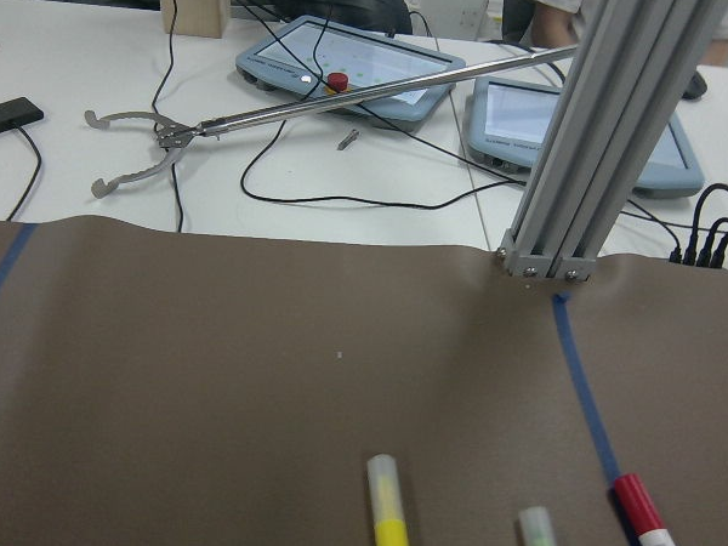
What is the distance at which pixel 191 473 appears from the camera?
1.024 feet

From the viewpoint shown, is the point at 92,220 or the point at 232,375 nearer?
the point at 232,375

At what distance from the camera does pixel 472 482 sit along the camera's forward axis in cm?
32.4

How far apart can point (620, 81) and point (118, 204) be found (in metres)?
0.52

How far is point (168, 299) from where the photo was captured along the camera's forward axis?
1.301 feet

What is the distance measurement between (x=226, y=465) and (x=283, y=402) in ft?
0.17

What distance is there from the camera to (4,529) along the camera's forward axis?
0.932 feet

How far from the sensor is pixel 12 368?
34.7cm

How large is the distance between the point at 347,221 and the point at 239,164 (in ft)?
0.54

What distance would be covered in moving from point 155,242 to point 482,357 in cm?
25.9

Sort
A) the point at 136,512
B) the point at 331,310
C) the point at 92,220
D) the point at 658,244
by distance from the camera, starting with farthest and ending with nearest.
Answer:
the point at 658,244, the point at 92,220, the point at 331,310, the point at 136,512

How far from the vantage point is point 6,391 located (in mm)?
336

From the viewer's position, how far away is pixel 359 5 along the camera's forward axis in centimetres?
103.6

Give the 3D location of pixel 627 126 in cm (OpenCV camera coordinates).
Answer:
(16.2, -9.0, 34.6)

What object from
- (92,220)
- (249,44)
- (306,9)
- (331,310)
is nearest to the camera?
(331,310)

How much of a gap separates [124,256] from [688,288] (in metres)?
0.44

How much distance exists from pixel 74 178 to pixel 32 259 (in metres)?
0.27

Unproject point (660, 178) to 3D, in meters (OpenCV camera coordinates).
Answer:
(0.366, -0.116, 0.694)

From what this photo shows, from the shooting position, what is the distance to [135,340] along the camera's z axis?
0.37 meters

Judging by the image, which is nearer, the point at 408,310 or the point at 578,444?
the point at 578,444

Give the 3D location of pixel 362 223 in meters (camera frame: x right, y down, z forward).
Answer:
(-0.002, -0.056, 0.636)

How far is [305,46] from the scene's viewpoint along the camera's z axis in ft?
2.83

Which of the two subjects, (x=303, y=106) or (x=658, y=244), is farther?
(x=303, y=106)
